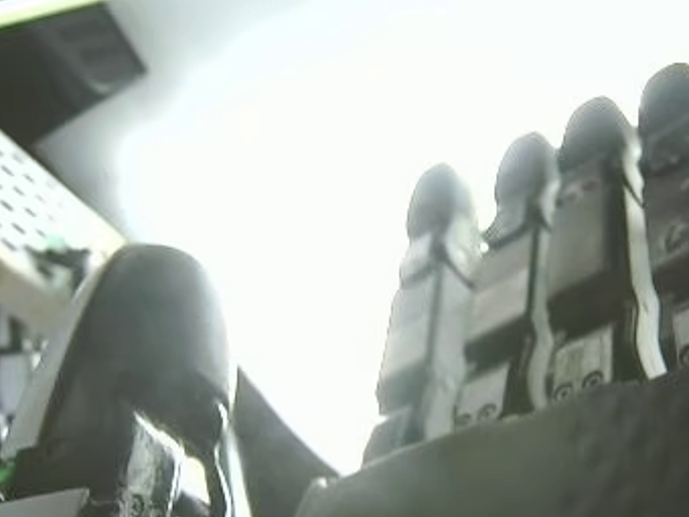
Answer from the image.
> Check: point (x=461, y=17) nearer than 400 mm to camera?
no
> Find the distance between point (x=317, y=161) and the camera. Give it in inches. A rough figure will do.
26 in
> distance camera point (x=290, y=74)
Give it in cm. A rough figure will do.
62 cm
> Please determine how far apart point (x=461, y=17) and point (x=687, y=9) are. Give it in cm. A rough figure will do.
16 cm
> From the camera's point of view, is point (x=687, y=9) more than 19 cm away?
yes
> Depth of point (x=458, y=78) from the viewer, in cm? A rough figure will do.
54 cm
